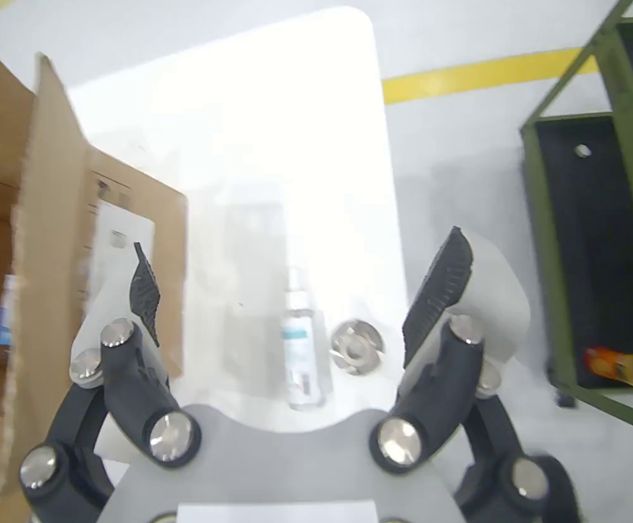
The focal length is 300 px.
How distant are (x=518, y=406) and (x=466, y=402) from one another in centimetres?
97.2

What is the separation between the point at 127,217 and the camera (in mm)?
284

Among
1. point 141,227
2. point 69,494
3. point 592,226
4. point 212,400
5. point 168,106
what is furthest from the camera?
point 592,226

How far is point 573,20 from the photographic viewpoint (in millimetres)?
926

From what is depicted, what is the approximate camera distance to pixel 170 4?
1258 mm

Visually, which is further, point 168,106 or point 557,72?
point 557,72

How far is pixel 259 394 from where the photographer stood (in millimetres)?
353

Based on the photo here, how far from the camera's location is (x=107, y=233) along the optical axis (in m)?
0.26

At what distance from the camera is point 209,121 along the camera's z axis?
0.41 metres

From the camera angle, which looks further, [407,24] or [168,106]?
[407,24]

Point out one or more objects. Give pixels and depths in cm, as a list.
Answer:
- green cart (593, 119): 75.0 cm

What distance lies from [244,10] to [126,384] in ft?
5.25

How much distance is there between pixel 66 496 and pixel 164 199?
337 millimetres

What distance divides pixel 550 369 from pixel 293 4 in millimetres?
1550

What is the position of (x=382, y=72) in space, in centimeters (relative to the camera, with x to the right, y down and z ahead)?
(23.3, -67.1, 102.9)

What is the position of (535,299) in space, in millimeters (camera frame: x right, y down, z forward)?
(599, 106, 861)

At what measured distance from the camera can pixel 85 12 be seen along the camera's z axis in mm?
1368

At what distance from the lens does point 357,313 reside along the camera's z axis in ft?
1.12
